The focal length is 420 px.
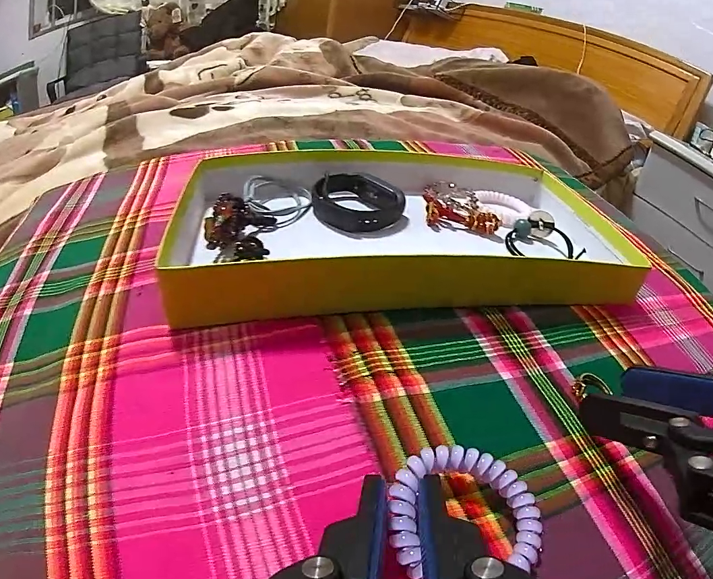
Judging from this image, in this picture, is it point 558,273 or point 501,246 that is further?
point 501,246

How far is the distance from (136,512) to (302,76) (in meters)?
1.11

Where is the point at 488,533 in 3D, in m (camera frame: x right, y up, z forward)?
(0.043, -0.080, 0.114)

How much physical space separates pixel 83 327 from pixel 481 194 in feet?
0.97

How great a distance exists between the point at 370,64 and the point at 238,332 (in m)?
1.39

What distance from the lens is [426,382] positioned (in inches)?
6.58

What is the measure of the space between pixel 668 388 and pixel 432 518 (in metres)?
0.14

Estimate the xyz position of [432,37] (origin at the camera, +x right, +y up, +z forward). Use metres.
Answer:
(0.318, 1.259, 1.734)

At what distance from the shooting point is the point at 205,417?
0.477ft

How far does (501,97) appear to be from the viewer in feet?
2.97

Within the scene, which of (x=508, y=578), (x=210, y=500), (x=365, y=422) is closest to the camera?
(x=508, y=578)

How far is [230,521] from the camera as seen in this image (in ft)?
0.37

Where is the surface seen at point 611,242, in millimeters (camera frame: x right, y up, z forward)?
(179, 42, 256)

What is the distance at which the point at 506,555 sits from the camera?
10.7 cm

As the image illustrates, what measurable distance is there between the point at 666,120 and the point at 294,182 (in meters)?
1.24

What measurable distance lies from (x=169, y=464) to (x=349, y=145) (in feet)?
1.18

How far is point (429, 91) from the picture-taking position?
0.99 m

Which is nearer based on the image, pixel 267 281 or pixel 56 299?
pixel 267 281

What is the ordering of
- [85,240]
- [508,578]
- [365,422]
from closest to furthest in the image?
[508,578], [365,422], [85,240]

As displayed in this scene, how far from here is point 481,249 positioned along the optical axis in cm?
26.1

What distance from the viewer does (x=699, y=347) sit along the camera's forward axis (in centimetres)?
21.4

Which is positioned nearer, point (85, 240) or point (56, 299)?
point (56, 299)

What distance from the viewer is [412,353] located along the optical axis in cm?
18.1
